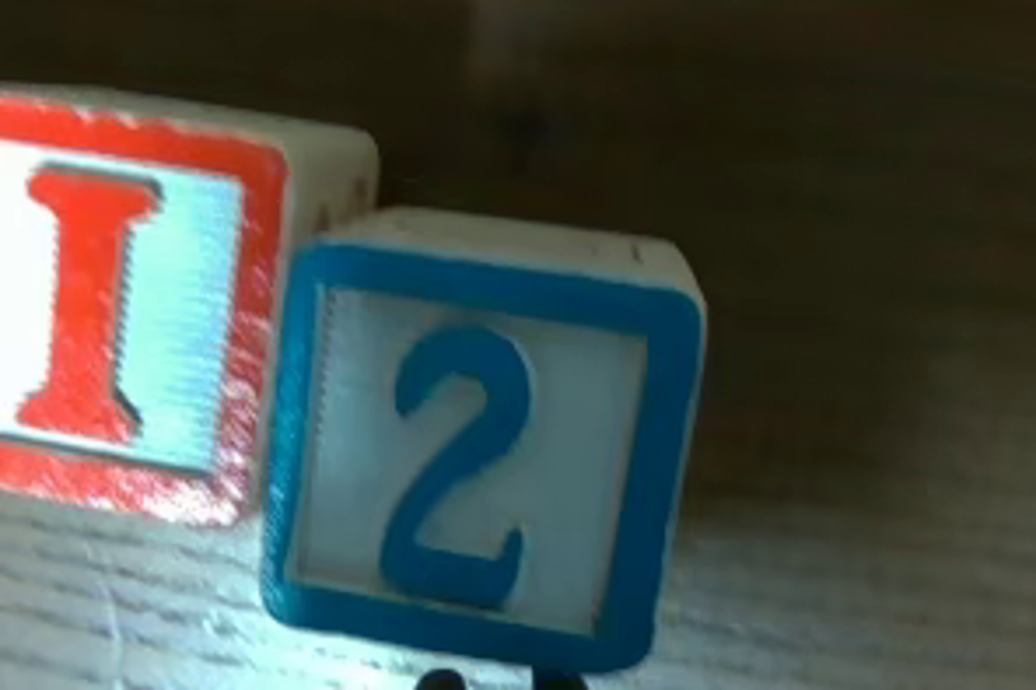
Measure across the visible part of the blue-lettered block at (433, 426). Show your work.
Physical size ≈ 2.9 cm
Edge pixels: (276, 401), (681, 467)
Size in pixels = √((681 − 276)² + (467 − 401)²) = 410 px
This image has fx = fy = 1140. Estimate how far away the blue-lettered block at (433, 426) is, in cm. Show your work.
Distance = focal length × physical size ÷ size in pixels = 1140 × 2.9 ÷ 410 = 8.1 cm
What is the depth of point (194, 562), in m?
0.117
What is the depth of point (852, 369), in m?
0.105
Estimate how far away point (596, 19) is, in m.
0.102
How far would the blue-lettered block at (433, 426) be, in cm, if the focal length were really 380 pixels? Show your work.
Distance = focal length × physical size ÷ size in pixels = 380 × 2.9 ÷ 410 = 2.7 cm
